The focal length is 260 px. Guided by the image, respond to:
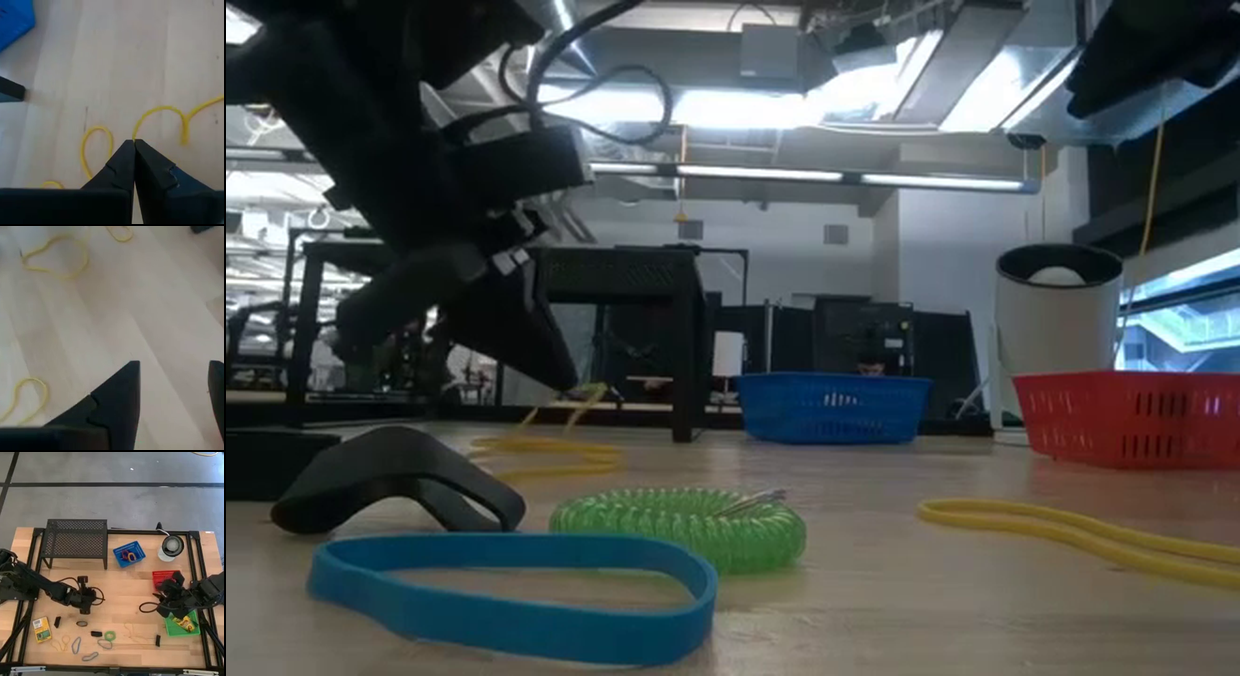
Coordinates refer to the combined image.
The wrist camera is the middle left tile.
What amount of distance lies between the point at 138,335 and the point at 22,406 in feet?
0.511

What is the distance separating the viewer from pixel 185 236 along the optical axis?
1.257ft

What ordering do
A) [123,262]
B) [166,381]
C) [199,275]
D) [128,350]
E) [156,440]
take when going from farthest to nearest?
[123,262]
[199,275]
[128,350]
[166,381]
[156,440]

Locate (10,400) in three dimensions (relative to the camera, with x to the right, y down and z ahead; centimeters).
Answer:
(-11.2, 7.1, 32.1)

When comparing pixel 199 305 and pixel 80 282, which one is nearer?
pixel 199 305

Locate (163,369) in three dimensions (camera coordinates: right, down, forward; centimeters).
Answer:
(6.2, 3.7, 30.8)

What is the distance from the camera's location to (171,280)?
0.356 m

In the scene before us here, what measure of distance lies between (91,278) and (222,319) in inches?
7.37

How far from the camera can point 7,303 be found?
14.83 inches

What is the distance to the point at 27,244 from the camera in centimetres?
41.5

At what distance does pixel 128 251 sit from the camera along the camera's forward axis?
38.6cm

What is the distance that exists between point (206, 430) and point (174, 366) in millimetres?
79

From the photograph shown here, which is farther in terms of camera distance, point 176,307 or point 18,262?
point 18,262

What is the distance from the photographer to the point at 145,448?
0.278 metres

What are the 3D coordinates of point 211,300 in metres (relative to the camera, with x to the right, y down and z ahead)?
(0.133, -0.050, 0.335)

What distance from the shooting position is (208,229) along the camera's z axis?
0.383 metres

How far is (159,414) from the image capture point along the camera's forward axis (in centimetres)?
28.9

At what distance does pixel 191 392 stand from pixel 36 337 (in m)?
0.202

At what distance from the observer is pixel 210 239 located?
37.5cm

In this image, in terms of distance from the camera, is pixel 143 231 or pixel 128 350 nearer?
pixel 128 350

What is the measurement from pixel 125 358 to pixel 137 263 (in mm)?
144

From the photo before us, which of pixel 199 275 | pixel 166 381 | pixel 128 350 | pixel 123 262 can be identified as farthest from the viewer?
pixel 123 262

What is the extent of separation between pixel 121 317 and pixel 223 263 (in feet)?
0.550
